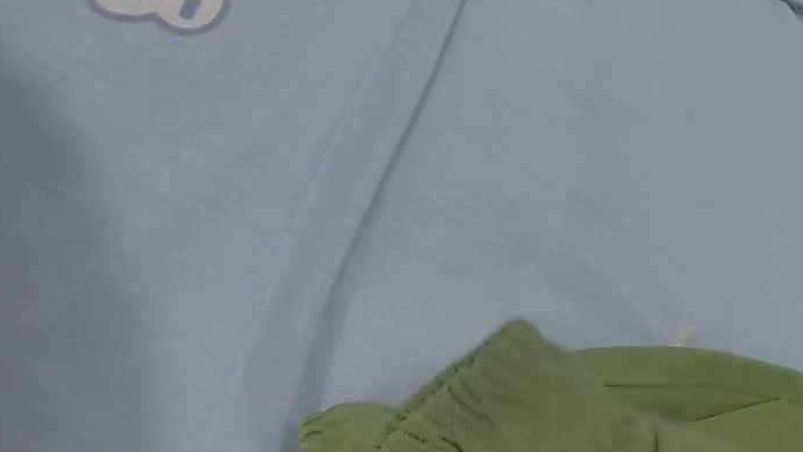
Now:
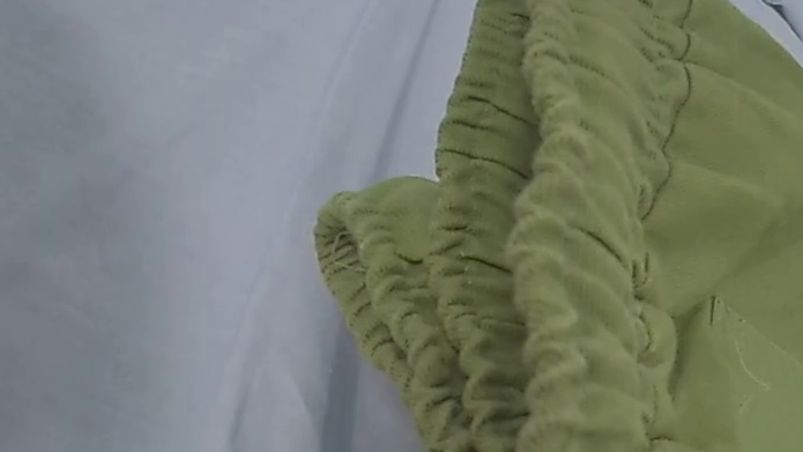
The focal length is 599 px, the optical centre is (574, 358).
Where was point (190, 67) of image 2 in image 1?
[172, 176]
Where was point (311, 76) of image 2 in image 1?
[285, 180]
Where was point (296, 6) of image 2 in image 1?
[280, 98]
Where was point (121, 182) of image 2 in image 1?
[107, 300]
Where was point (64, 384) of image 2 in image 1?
out of view
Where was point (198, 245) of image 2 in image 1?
[168, 361]
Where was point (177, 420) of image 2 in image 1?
out of view
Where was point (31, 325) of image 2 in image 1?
[35, 431]
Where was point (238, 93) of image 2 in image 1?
[214, 203]
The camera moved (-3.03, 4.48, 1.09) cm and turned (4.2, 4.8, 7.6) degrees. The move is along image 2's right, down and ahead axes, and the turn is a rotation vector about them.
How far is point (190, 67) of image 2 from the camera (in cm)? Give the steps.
In image 1: (172, 176)
Lens distortion: too large to triangulate
Depth by eye ≈ 11.6 cm
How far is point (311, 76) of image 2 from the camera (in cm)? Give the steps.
In image 1: (285, 180)
Lens distortion: too large to triangulate
Depth by eye ≈ 13.5 cm
